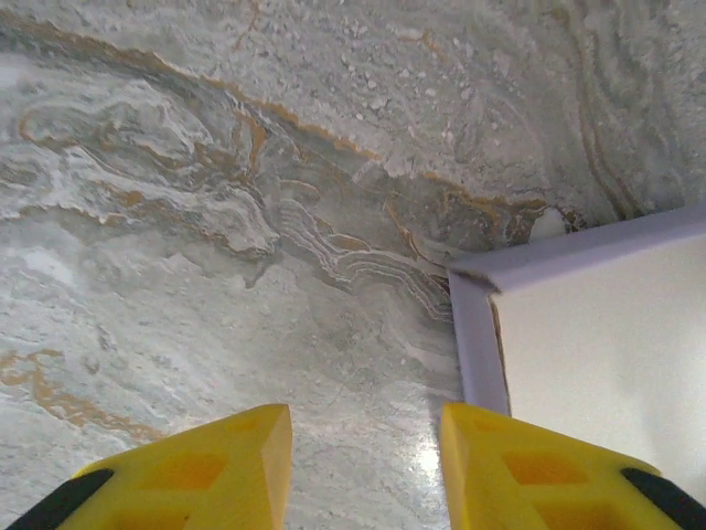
Q1. camera-to-spot at (x=640, y=275) minus camera-to-spot at (x=214, y=286)? In centimeters, please. A rough figure will do. Just the number.
A1. 4

Q2. Could you check which is nearer to the camera, the spot at (x=659, y=403) or the spot at (x=407, y=186)?
A2. spot at (x=407, y=186)

Q3. how far away is the spot at (x=55, y=263) from the camera in this shot
In centimeters, please. A rough figure will do. Just the number.
A3. 15

Q4. distance from camera to the spot at (x=113, y=438)? In centimeters, please. A rough figure will do. Just the number.
A4. 16

